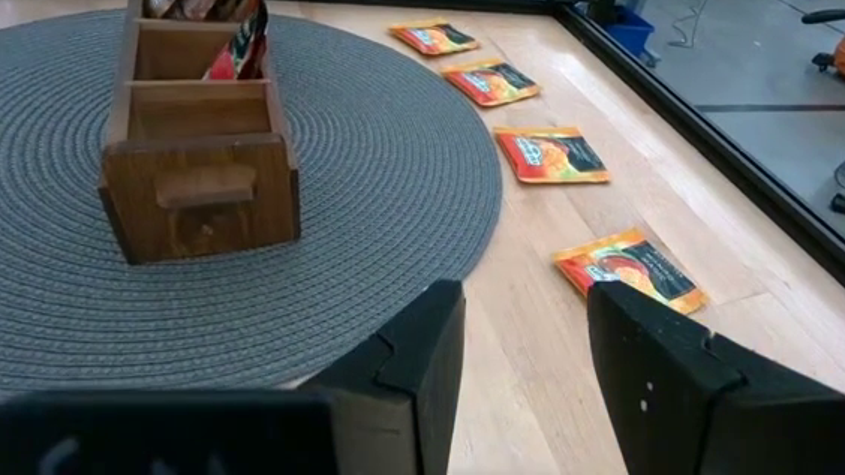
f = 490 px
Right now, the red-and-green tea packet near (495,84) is 344 millimeters from the gripper tips.
